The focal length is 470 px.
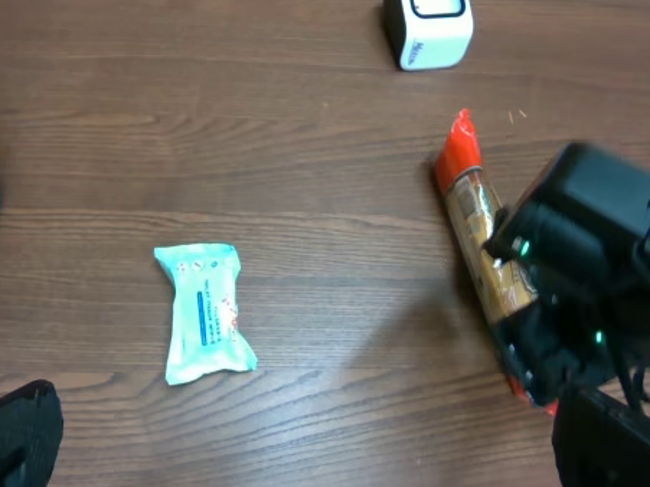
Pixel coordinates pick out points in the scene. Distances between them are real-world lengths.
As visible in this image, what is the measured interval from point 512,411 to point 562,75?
1.508 ft

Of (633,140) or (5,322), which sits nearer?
(5,322)

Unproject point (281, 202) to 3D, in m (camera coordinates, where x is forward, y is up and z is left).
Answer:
(0.500, 0.044, 0.047)

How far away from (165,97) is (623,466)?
0.55 m

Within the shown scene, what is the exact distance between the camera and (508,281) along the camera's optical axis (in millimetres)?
449

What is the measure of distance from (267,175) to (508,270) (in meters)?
0.26

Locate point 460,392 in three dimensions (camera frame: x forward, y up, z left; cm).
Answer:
(45.2, -14.2, -12.8)

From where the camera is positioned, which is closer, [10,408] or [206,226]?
[10,408]

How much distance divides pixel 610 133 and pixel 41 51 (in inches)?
28.07

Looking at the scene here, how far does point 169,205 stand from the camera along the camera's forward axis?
18.74 inches

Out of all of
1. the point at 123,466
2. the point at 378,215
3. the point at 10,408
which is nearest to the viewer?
the point at 10,408

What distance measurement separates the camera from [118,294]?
43.2cm

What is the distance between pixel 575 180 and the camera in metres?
0.23

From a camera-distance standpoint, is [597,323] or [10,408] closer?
[10,408]

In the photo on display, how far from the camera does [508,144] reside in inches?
23.04

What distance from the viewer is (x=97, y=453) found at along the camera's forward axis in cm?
37.7

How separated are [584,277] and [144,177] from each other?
411 millimetres

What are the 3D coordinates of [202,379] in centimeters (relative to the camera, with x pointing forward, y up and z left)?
(41.5, -12.2, 11.0)

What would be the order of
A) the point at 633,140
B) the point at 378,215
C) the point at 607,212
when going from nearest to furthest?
the point at 607,212 < the point at 378,215 < the point at 633,140

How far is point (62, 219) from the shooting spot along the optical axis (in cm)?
45.1

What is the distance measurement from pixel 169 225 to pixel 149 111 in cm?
14.6

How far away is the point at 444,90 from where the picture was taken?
1.983ft

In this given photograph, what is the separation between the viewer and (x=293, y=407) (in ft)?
1.38
